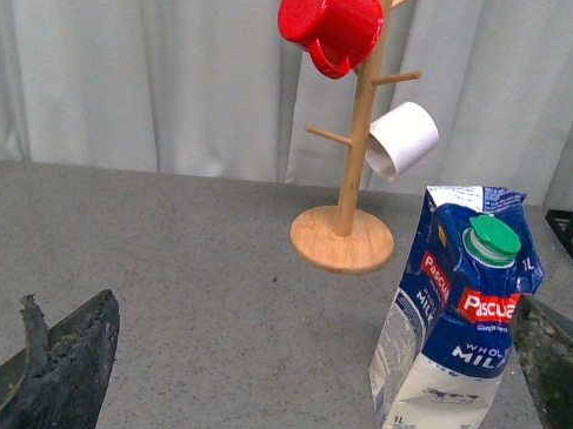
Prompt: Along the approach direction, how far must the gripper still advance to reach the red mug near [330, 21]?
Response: 35.3 centimeters.

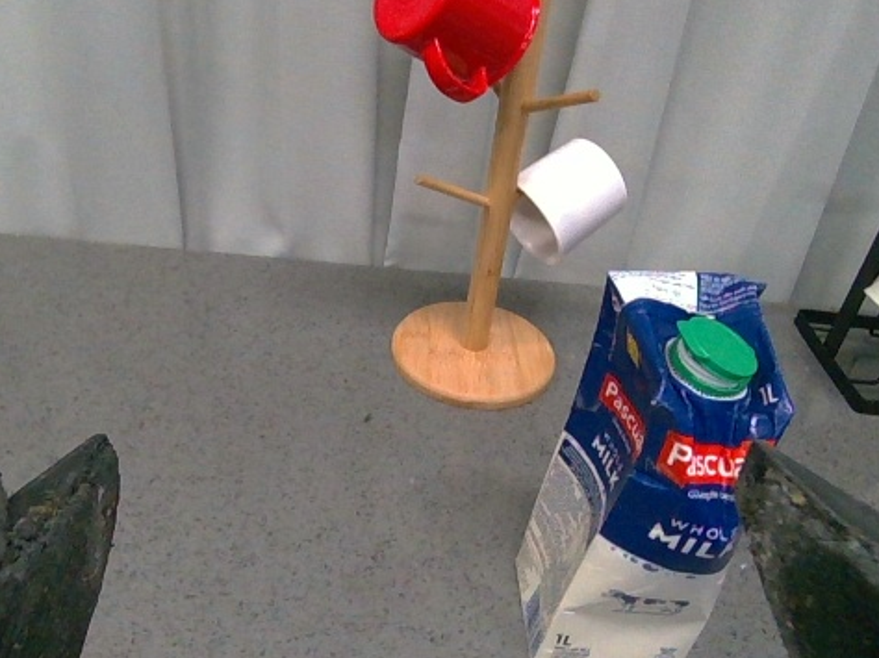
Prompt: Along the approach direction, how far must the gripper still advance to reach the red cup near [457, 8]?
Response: 35.2 centimeters.

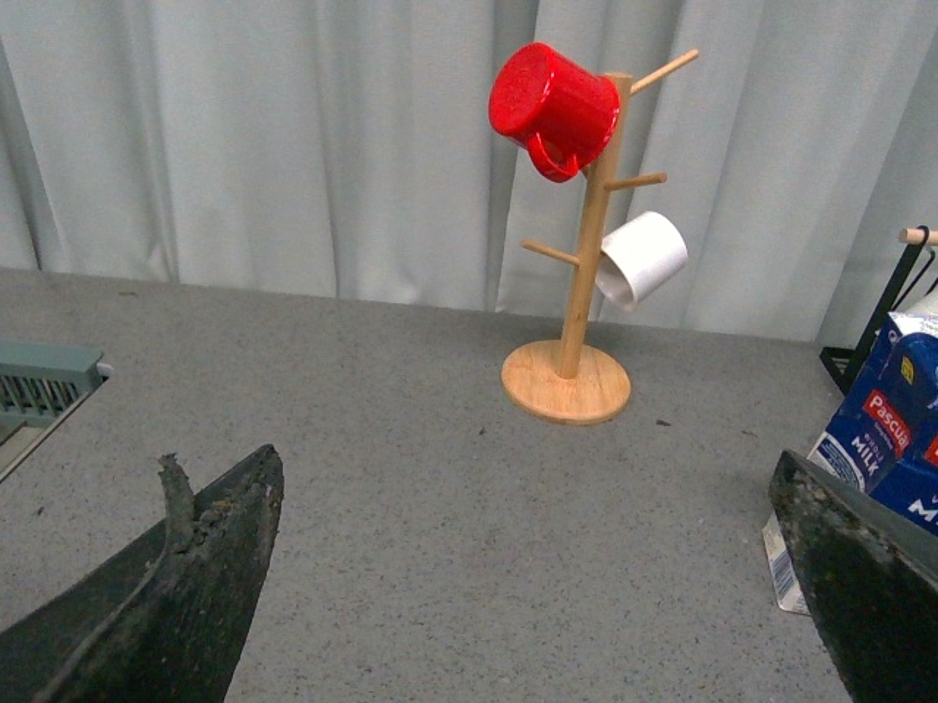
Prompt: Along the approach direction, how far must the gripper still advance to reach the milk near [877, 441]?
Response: 19.3 centimeters.

